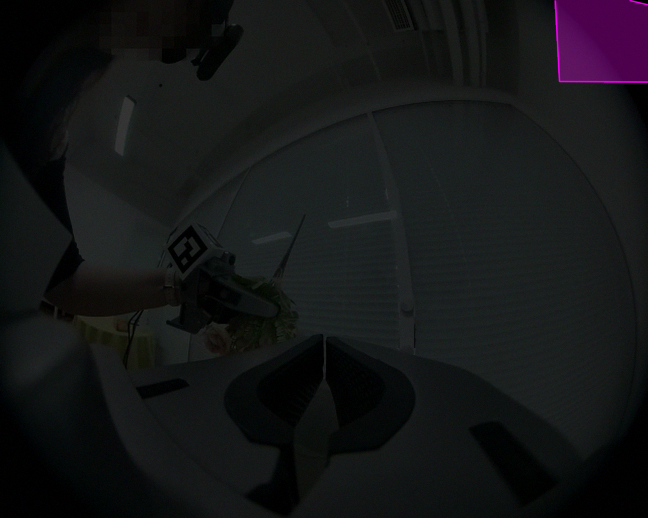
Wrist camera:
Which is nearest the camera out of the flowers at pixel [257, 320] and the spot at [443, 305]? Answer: the flowers at pixel [257, 320]
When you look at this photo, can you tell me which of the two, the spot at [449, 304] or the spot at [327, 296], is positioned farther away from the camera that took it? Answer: the spot at [327, 296]
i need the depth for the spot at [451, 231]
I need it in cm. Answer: roughly 35.4 centimetres
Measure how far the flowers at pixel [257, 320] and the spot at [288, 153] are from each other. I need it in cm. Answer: roughly 116.7 centimetres
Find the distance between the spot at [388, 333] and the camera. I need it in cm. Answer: roughly 33.8 centimetres
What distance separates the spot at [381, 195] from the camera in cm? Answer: roughly 49.9 centimetres
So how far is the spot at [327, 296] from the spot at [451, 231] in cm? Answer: roughly 40.5 centimetres
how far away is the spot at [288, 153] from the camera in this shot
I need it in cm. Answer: roughly 97.4 centimetres
